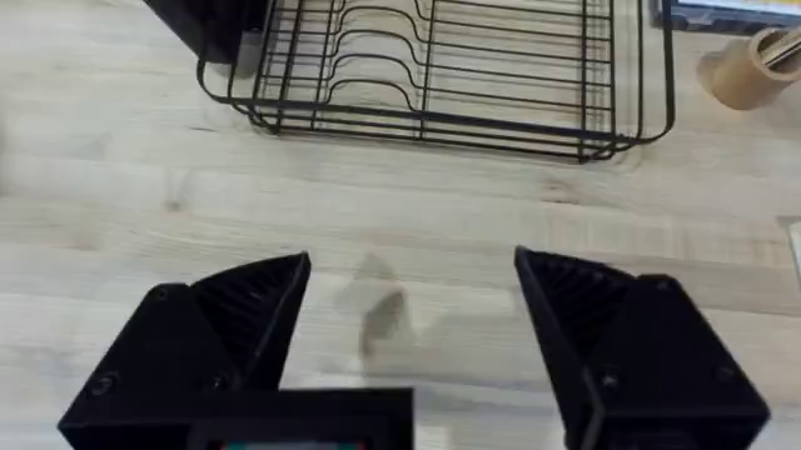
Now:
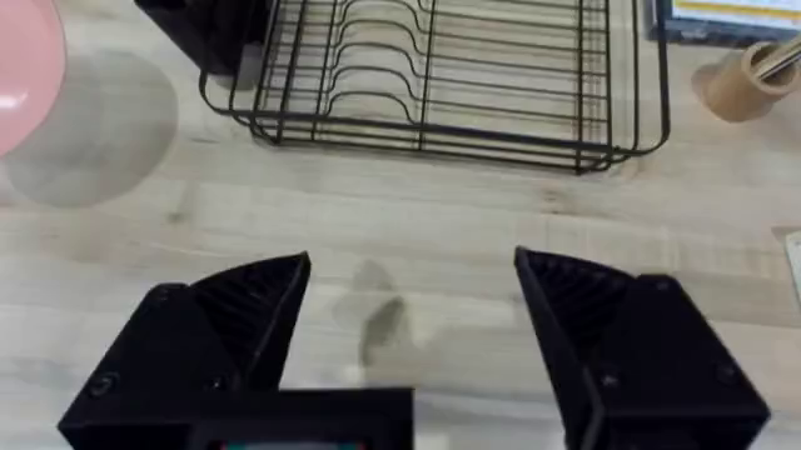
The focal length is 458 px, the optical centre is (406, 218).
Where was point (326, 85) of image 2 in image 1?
[325, 73]
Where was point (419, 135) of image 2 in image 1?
[421, 124]
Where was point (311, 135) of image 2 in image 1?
[310, 124]
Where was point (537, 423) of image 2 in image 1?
[536, 410]
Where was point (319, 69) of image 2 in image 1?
[319, 57]
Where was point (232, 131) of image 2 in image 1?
[231, 120]
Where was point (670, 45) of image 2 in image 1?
[675, 32]
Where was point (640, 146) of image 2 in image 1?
[644, 134]
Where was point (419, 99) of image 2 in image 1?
[420, 87]
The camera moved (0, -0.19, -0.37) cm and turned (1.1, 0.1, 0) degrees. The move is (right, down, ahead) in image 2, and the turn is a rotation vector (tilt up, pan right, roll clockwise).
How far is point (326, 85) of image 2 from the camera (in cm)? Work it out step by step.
Same point in image 1: (325, 73)
Lens distortion: small
Without the rotation = (325, 73) rotated by (-1.1, -0.1, 0) degrees = (325, 83)
Parallax in y = 83 - 85 = -2 px, too small to triangulate
Estimated depth ≈ 49.6 cm
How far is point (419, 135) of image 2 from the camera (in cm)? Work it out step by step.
Same point in image 1: (421, 124)
Lens distortion: small
Without the rotation = (421, 124) rotated by (-1.1, -0.1, 0) degrees = (420, 133)
Parallax in y = 133 - 135 = -2 px, too small to triangulate
Estimated depth ≈ 47.9 cm
